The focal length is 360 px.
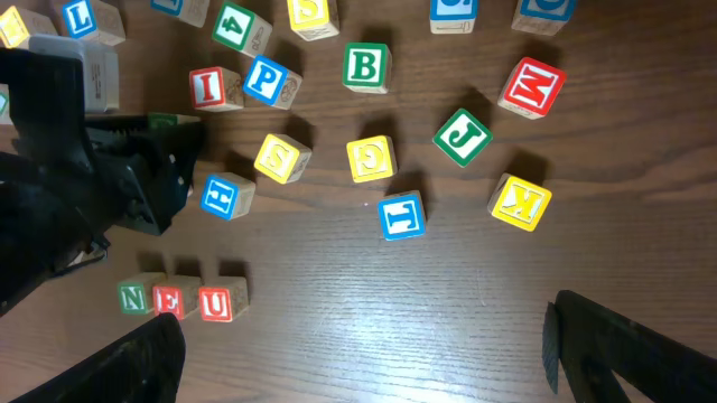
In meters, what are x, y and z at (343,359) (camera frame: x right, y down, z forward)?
(-0.011, 0.144, 0.326)

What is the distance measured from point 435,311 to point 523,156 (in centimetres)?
14.2

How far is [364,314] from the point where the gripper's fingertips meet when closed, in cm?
23.0

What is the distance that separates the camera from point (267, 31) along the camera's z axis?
11.64 inches

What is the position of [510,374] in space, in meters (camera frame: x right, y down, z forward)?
(0.126, 0.142, 0.292)

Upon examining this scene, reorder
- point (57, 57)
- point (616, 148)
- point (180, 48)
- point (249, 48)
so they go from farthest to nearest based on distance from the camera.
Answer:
point (180, 48), point (249, 48), point (616, 148), point (57, 57)

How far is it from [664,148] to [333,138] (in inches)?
9.32

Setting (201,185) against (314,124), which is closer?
(314,124)

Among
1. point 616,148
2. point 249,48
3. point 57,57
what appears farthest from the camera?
point 249,48

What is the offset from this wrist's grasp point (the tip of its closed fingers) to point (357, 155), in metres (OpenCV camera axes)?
(0.002, -0.068, 0.172)

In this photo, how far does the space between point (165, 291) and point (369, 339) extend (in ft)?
0.62

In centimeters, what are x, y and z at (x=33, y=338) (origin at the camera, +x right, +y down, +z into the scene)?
(-37.2, 16.1, 41.6)

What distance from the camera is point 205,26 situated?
314 mm

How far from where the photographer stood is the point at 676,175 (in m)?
0.25

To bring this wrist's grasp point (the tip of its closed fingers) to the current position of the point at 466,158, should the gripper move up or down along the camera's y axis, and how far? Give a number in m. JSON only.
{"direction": "up", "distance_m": 0.063}

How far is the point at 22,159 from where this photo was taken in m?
0.23

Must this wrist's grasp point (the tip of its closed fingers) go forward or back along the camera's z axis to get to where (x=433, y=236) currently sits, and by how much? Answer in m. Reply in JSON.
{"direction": "forward", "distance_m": 0.197}

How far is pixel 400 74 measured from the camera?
281 mm

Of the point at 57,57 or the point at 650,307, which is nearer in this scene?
the point at 57,57

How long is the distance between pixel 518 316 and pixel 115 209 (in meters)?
0.31

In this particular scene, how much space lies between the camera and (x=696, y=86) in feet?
0.78

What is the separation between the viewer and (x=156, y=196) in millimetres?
254

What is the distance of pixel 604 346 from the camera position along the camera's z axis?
74 millimetres

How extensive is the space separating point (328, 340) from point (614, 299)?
230 millimetres

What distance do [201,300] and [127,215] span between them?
10.2 centimetres

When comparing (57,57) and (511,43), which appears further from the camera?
(511,43)

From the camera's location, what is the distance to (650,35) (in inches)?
9.44
